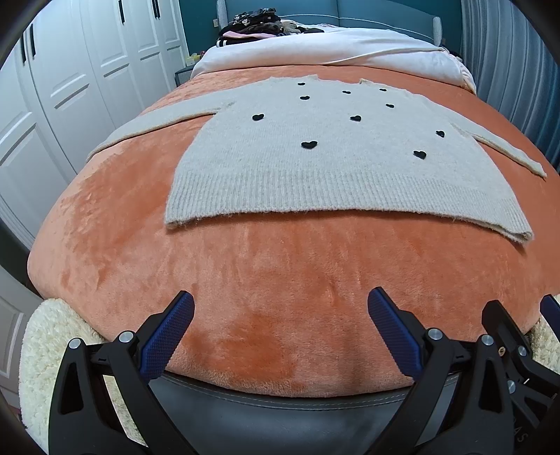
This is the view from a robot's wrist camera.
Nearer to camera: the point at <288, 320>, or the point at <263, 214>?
the point at <288, 320>

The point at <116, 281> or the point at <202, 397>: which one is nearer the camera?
the point at <202, 397>

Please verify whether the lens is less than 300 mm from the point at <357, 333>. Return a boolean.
true

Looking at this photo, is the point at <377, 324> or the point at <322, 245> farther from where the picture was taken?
the point at <322, 245>

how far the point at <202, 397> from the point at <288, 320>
84 mm

